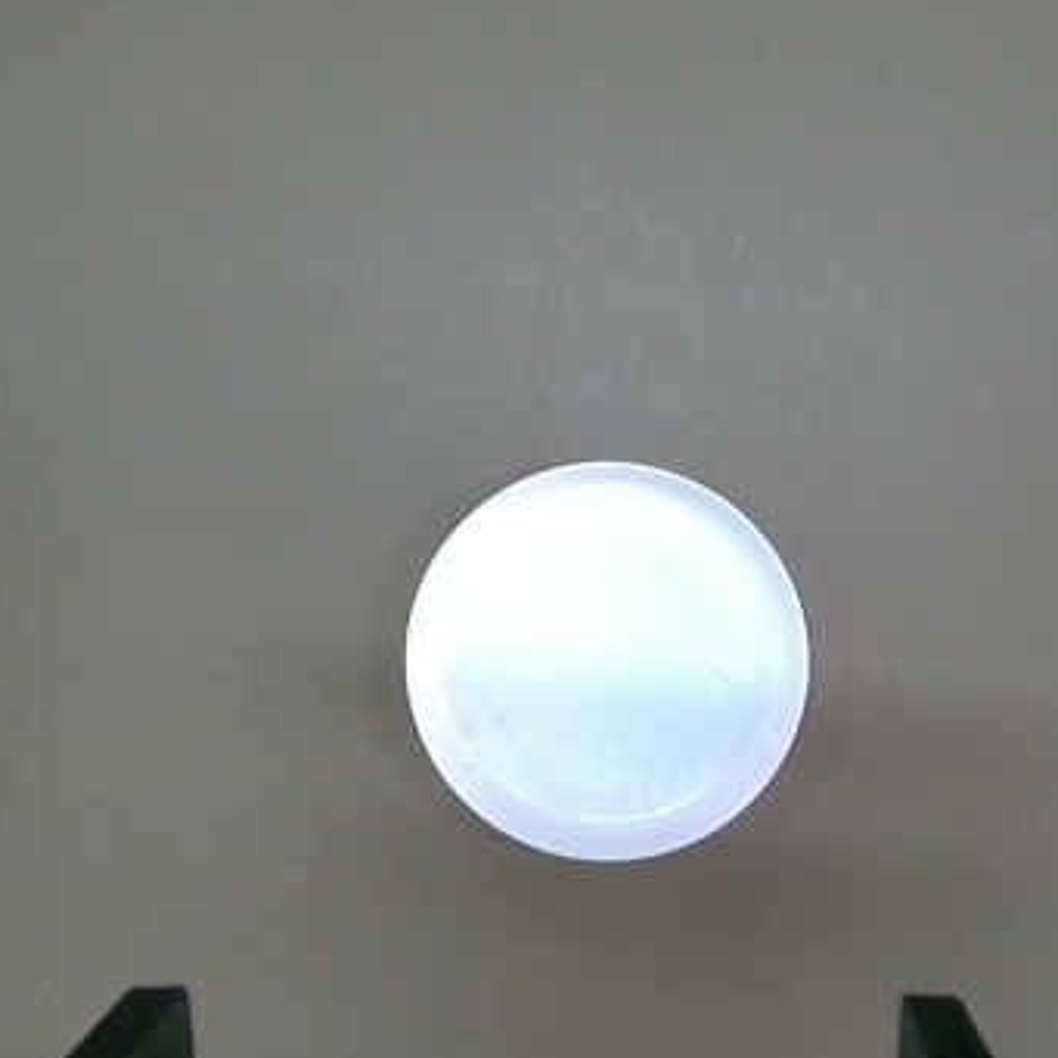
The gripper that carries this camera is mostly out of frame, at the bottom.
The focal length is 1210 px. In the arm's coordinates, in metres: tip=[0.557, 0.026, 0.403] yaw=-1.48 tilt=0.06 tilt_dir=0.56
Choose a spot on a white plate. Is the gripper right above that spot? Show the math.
White plate: at (606, 653)
Where the gripper would land: (630, 661)
Offset right in the picture ≈ -0.011 m
Offset up in the picture ≈ 0.004 m
Picture right, in the arm's axes = (cos(yaw), sin(yaw)) = (cos(-1.48), sin(-1.48)) = (0.091, -0.996)
Picture up, in the arm's axes = (-sin(yaw), cos(yaw)) = (0.996, 0.091)
Move = offset right * picture right + offset up * picture up = -0.011 * (0.091, -0.996) + 0.004 * (0.996, 0.091) = (0.003, 0.011) m
New position = tip + move = (0.557, 0.026) + (0.003, 0.011) = (0.560, 0.037) m
Distance to move = sqrt(0.003^2 + 0.011^2) = 0.011 m
Lined up (within 0.02 m)? 0.011 < 0.02, so yes
